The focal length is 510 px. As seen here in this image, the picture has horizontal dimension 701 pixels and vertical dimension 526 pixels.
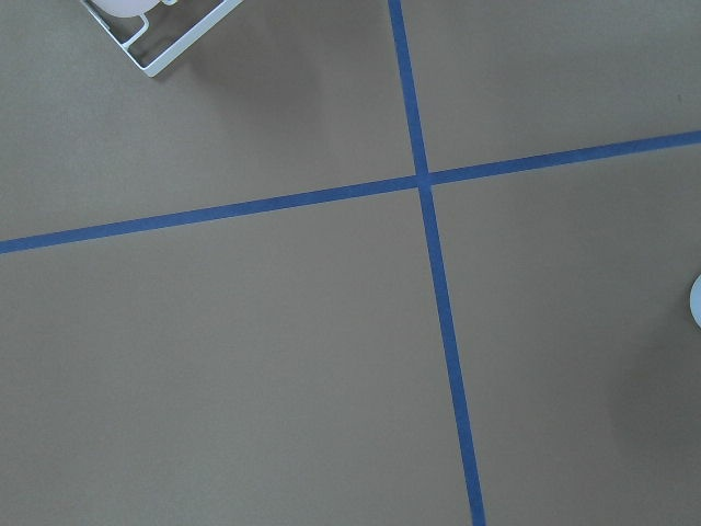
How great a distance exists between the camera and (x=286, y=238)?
0.403m

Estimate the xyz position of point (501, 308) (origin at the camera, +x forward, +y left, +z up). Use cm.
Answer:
(39.1, -11.5, -3.3)

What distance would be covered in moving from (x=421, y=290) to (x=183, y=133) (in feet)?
0.752

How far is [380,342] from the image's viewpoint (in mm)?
395

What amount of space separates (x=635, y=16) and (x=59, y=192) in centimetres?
48.1

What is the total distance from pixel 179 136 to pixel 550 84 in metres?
0.297

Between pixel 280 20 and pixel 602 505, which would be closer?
pixel 602 505

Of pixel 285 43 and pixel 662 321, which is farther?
pixel 285 43

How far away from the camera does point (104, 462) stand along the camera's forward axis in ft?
1.319

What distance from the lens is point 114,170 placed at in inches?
16.32

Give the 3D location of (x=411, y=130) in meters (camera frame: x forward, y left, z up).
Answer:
(0.402, -0.047, 0.107)

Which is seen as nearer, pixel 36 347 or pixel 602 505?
pixel 602 505

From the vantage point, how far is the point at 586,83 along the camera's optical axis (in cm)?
39.6

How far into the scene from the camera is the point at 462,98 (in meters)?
0.401

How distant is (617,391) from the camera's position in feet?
1.256

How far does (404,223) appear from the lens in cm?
39.9

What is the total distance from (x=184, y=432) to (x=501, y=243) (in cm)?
28.7

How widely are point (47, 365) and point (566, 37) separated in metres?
0.488

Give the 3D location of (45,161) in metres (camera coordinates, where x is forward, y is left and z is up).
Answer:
(0.418, 0.252, 0.086)

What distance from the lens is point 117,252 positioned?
410 mm

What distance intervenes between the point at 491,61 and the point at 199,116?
0.775 feet
